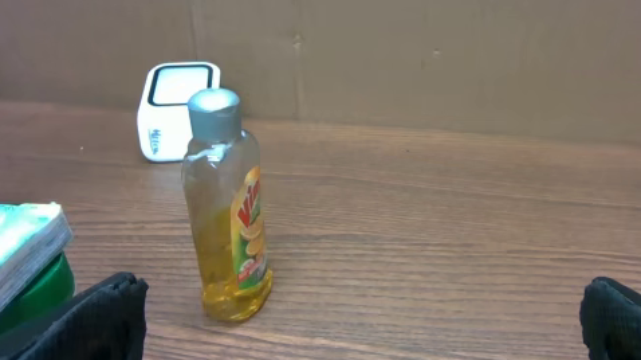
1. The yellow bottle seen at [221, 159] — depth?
27.0 cm
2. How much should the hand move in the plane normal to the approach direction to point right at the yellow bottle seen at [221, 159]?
Left: 9.6 cm, down: 5.3 cm
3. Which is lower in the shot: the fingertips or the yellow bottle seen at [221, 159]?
The fingertips
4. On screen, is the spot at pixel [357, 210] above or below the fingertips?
Above
